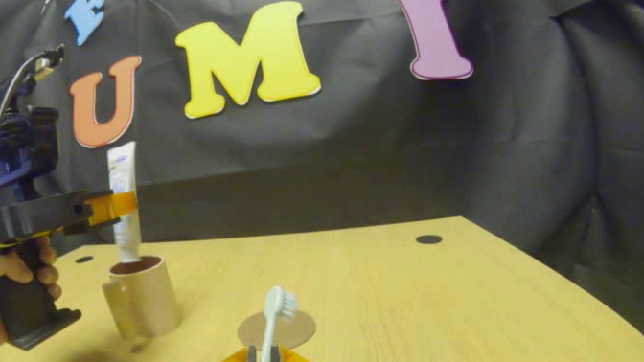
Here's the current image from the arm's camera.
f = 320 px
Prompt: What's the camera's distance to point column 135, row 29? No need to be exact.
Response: The depth is 30 inches.

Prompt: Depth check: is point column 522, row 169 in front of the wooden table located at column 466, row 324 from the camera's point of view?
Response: nope

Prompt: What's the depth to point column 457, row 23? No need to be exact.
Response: 24 inches, roughly.

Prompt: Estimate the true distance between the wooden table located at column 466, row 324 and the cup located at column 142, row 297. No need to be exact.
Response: It's about 15 inches.

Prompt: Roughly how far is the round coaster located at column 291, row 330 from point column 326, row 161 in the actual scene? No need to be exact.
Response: approx 19 inches

